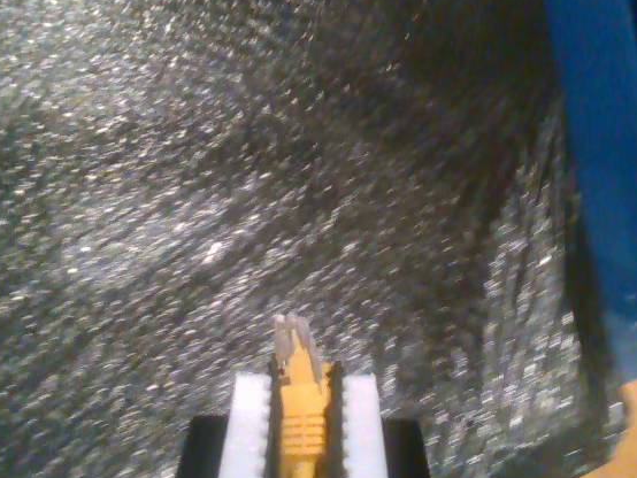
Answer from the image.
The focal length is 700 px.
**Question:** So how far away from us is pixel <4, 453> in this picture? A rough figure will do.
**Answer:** It's roughly 11 inches from the lens.

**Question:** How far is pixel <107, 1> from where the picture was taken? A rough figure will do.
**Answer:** 11 inches, roughly.

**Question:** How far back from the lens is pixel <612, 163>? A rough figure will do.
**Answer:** About 16 inches from the camera.

